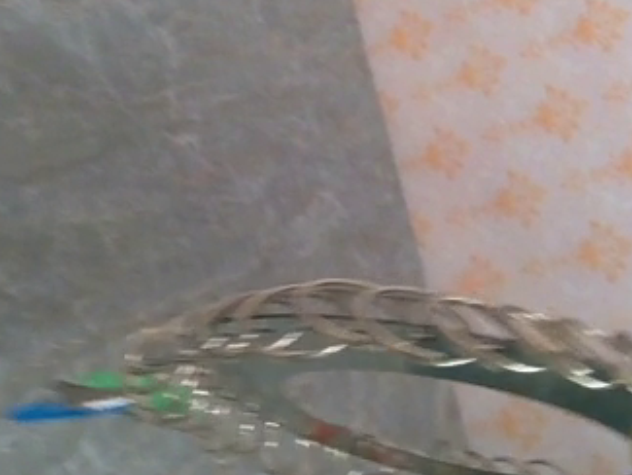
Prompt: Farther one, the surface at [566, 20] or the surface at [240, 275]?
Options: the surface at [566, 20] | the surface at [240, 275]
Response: the surface at [566, 20]

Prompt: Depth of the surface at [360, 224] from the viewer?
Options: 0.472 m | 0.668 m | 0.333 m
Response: 0.668 m

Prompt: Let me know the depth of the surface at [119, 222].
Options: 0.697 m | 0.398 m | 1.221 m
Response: 0.398 m

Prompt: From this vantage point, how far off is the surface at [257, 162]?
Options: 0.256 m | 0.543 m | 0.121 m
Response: 0.543 m

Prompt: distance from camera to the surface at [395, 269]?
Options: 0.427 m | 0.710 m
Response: 0.710 m

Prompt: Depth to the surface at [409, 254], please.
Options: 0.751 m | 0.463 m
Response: 0.751 m

